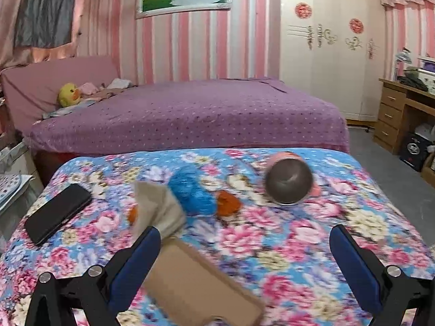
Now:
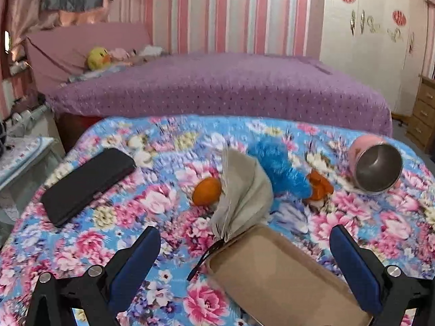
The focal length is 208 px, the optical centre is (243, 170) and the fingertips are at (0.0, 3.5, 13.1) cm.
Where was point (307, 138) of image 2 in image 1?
[231, 161]
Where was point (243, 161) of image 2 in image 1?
[153, 189]
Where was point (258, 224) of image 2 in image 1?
[172, 236]
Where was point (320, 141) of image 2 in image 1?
[244, 162]
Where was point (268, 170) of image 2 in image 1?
[177, 194]
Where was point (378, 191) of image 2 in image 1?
[292, 202]
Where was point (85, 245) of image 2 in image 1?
[56, 257]
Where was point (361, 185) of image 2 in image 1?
[274, 199]
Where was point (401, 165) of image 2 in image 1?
[312, 176]
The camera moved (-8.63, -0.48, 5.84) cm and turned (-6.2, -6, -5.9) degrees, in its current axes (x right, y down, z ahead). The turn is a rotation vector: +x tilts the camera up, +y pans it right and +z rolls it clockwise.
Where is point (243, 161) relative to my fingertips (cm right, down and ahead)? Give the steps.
In image 1: (153, 189)
Lens distortion: too large to triangulate
Estimated depth ~ 18.8 cm
Right of the camera = (x - centre x) * depth / focal length = (243 - 243) * 18.8 / 208 = 0.0 cm
Down from the camera = (y - centre y) * depth / focal length = (161 - 170) * 18.8 / 208 = -0.8 cm
Offset = (right, down, depth) - fingertips = (0.0, -0.8, 18.8) - (0.0, 3.5, 13.1) = (0.0, -4.3, 5.7) cm
Between the fingers? no
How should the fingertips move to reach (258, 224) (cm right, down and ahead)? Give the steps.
In image 1: (172, 236)
Lens distortion: too large to triangulate
Estimated depth ~ 20.2 cm
Right of the camera ~ 1.5 cm
Down from the camera ~ 5.4 cm
Offset = (right, down, depth) - fingertips = (1.5, 5.4, 20.2) - (0.0, 3.5, 13.1) = (1.5, 1.9, 7.1) cm
Between the fingers? no
